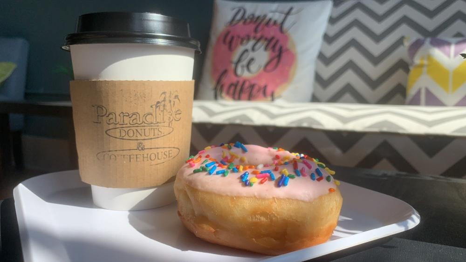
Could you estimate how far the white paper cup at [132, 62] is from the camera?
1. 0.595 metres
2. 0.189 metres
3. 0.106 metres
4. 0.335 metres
4.
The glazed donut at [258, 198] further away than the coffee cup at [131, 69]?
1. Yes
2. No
2.
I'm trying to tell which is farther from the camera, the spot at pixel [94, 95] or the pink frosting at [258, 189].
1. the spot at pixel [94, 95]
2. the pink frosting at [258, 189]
1.
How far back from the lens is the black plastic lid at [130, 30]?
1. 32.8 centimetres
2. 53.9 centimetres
1.
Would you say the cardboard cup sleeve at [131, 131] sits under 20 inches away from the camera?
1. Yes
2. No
1.
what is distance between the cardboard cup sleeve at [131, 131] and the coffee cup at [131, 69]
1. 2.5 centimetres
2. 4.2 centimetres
2.
